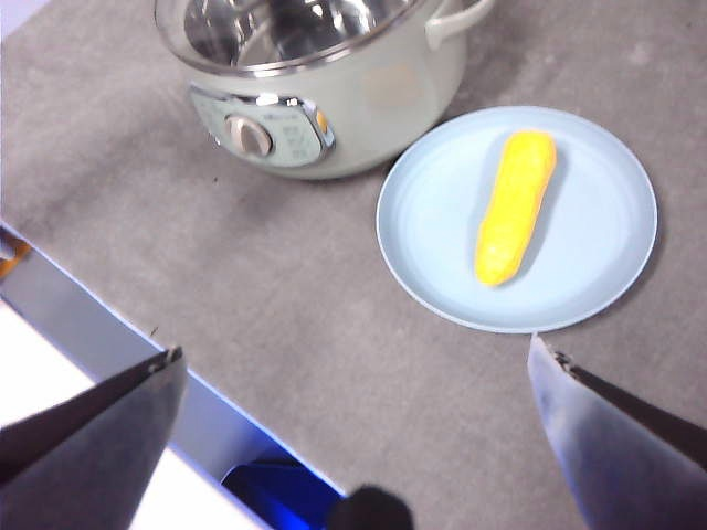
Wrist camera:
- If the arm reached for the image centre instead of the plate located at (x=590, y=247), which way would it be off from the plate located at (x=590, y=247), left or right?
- Left.
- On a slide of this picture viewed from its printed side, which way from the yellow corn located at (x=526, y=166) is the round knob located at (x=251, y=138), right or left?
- Left.
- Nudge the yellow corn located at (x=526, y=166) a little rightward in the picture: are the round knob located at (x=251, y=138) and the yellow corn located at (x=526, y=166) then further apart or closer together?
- Further apart.
